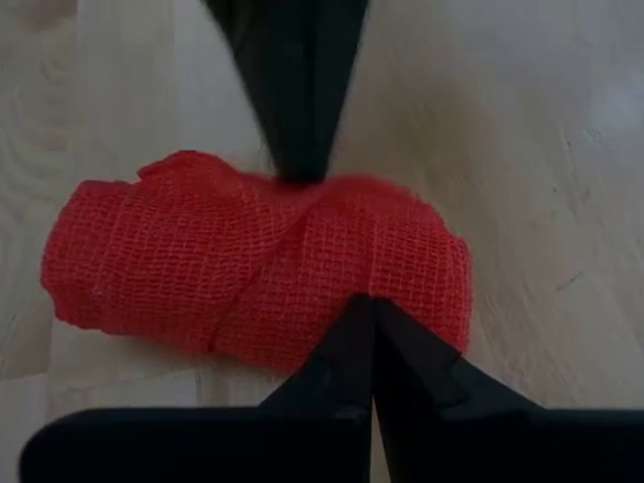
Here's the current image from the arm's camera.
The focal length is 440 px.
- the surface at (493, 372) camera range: 123 mm
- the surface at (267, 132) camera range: 110 mm
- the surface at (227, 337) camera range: 115 mm
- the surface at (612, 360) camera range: 124 mm
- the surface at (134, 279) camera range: 108 mm
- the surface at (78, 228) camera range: 110 mm
